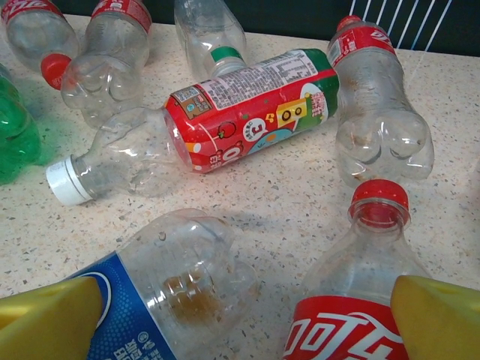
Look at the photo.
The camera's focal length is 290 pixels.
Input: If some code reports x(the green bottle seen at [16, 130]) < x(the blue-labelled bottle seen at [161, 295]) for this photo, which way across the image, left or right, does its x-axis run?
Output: Right.
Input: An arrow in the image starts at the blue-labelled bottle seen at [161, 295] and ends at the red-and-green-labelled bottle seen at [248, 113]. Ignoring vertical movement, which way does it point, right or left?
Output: Right.
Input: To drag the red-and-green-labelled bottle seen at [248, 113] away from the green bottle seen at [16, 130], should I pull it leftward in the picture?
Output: No.
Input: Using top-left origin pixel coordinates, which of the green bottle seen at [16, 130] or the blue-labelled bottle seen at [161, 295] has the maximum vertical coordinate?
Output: The blue-labelled bottle.
